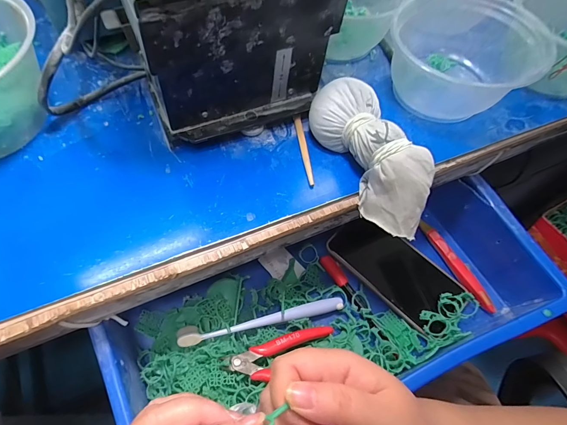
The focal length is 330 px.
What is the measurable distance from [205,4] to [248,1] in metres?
0.030

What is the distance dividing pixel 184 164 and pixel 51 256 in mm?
133

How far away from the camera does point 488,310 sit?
15.08 inches

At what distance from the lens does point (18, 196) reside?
0.259 m

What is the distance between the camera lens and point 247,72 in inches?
11.07

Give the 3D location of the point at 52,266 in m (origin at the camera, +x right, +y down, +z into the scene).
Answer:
(-0.180, 0.042, 0.232)

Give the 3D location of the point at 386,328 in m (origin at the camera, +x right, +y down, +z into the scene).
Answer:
(0.111, 0.128, 0.359)

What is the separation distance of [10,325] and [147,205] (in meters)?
0.131

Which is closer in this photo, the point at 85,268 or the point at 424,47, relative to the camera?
the point at 85,268

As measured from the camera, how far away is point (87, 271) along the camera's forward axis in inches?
9.09

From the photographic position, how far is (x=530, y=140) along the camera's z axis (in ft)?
1.246

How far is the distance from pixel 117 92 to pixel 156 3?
0.484 ft

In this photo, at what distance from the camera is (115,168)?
0.284 meters

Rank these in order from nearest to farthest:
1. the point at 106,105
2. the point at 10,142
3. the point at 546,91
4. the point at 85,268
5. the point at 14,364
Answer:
the point at 85,268, the point at 10,142, the point at 106,105, the point at 546,91, the point at 14,364

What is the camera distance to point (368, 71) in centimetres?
38.6

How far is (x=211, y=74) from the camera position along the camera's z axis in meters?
0.268

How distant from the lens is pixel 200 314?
13.09 inches

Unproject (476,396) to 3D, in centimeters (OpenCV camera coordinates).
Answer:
(21.4, 20.9, 37.2)

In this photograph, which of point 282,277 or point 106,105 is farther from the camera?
point 282,277

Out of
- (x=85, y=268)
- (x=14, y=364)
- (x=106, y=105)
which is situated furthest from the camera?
(x=14, y=364)

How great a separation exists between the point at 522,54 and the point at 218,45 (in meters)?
0.284

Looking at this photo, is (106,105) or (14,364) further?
(14,364)

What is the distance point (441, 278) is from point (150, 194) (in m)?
0.341
